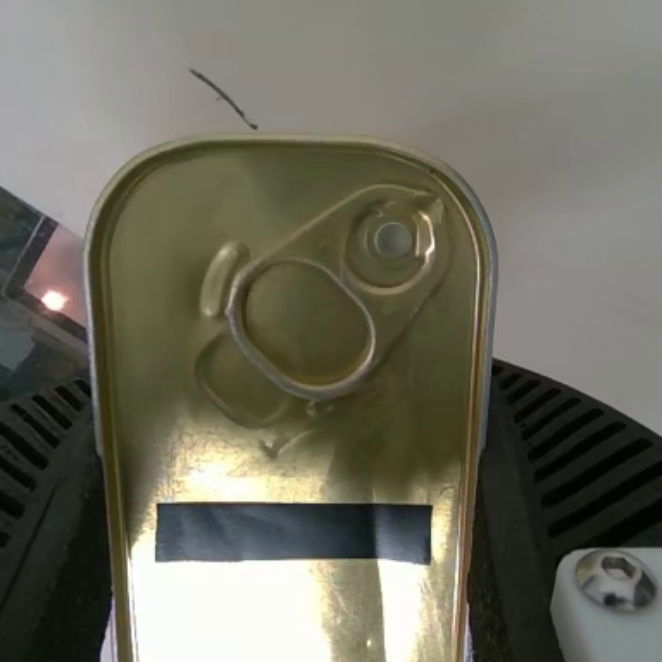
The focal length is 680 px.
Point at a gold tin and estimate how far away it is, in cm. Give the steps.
Pixel: (314, 621)
Edges: (99, 442), (483, 442)
Apparent size = 483 - 99 = 384 px
True size ≈ 5.1 cm
Depth = focal length * true size / apparent size = 680 * 5.1 / 384 = 9.0 cm
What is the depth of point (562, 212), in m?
0.19
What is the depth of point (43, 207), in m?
0.19
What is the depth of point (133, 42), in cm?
17.9
